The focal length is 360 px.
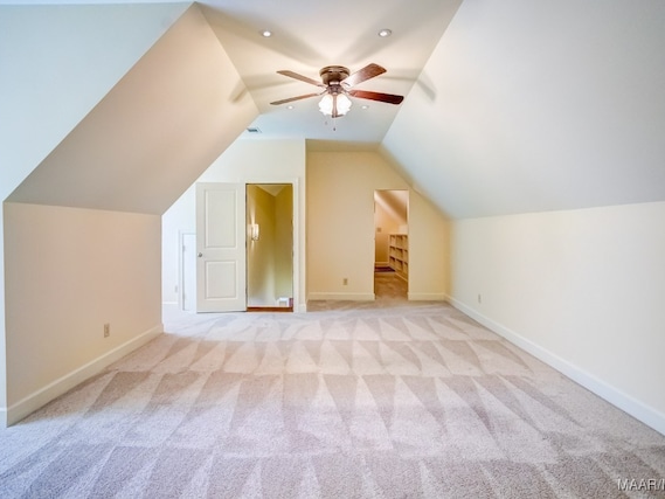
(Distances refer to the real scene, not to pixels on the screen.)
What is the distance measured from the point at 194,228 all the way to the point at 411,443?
15.5 feet

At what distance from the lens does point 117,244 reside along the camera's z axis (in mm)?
3392

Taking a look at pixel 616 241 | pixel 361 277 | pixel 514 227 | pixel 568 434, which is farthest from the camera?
pixel 361 277

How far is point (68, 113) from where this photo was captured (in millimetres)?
2166

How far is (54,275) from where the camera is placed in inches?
102

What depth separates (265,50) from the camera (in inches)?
114

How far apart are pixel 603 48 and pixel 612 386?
2215 mm

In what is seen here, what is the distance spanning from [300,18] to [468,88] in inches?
56.2

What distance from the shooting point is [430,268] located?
6663 millimetres

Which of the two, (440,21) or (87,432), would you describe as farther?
(440,21)

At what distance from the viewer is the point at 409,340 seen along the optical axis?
13.4ft

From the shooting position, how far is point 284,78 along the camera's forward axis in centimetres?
340

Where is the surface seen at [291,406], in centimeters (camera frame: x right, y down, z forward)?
(-29, 110, 252)

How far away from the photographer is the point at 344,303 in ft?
20.6

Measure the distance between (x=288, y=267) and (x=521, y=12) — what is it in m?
6.91

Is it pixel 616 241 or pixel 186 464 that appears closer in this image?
pixel 186 464

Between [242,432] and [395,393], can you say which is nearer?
[242,432]

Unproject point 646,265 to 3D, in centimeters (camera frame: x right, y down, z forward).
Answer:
(202, 11, 242)

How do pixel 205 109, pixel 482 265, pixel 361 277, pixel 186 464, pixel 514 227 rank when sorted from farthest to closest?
pixel 361 277
pixel 482 265
pixel 514 227
pixel 205 109
pixel 186 464

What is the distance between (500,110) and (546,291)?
1750 mm

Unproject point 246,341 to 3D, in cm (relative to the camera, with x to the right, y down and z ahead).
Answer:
(-97, 103, 399)

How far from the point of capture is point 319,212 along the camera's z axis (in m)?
6.66

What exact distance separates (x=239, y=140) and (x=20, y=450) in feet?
14.9
